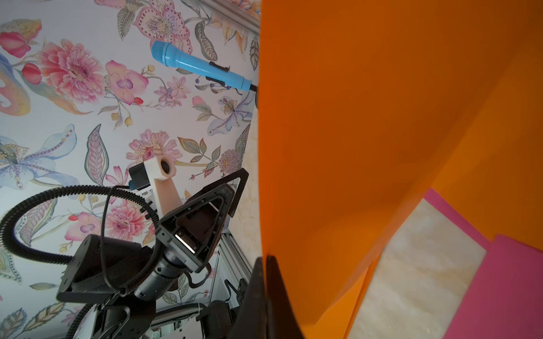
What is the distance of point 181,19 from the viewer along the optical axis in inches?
21.74

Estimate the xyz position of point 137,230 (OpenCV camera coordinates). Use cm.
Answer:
(-42.1, 21.0, 62.5)

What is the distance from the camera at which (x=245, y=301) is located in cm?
6.7

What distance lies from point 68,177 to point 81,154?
0.067 metres

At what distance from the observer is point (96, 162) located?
533 mm

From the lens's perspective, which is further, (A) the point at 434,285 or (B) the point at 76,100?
(B) the point at 76,100

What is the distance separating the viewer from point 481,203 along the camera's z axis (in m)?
0.204

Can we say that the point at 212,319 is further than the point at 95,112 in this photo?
No

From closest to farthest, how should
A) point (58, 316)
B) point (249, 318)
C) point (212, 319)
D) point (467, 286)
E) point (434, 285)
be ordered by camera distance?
1. point (249, 318)
2. point (467, 286)
3. point (434, 285)
4. point (212, 319)
5. point (58, 316)

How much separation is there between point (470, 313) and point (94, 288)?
15.67 inches

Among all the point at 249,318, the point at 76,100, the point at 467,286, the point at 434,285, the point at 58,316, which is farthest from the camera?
the point at 58,316

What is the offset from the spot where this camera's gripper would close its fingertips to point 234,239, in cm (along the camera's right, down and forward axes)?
(-11.6, 21.1, 59.9)

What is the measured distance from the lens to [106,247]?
21.9cm

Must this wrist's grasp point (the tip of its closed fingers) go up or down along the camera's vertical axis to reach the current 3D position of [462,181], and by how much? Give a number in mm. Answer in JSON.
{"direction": "up", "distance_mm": 31}

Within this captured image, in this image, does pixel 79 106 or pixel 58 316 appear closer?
pixel 79 106

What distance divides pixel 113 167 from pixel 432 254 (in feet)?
2.400

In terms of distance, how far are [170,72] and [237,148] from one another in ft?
1.034

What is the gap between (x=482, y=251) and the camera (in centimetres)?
20.1

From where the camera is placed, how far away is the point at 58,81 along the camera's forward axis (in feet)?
1.508

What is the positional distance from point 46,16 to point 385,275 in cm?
82.3

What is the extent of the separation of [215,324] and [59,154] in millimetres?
557

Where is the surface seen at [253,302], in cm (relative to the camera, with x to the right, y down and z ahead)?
(-0.4, 4.5, 6.6)

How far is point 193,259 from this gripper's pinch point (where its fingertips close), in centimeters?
13.2

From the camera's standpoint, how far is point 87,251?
20.8 centimetres

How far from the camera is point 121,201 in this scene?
58.3 centimetres

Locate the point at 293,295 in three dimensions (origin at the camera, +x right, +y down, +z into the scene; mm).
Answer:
(18, 79, 121)

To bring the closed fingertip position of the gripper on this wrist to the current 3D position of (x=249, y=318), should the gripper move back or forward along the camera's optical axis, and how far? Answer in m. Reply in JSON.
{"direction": "back", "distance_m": 0.035}
